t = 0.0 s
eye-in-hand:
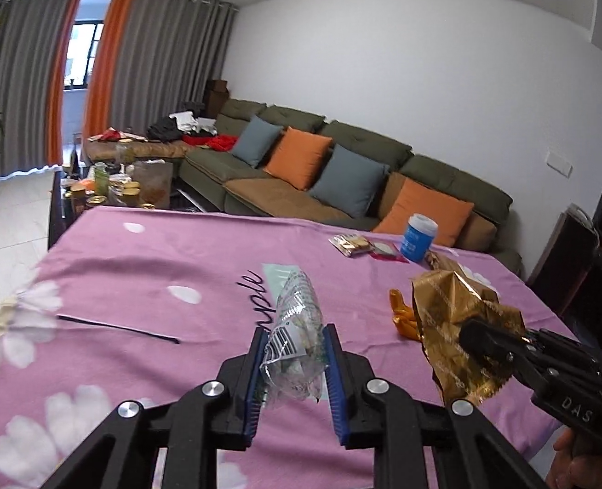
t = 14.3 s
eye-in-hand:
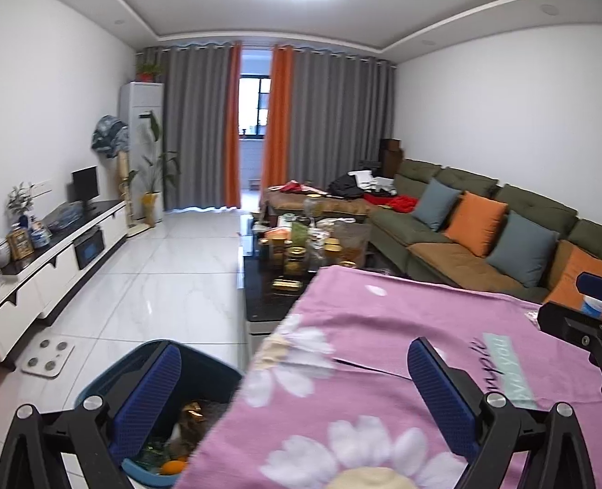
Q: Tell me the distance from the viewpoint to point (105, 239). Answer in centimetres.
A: 220
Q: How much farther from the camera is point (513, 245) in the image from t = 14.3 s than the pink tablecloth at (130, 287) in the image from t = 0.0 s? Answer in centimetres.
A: 141
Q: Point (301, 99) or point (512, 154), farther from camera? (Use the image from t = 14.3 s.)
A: point (301, 99)
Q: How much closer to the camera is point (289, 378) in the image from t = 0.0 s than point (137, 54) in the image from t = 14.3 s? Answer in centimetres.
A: 261
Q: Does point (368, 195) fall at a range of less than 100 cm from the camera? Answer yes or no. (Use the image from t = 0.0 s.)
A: no
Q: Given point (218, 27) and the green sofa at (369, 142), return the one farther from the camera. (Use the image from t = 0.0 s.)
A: point (218, 27)
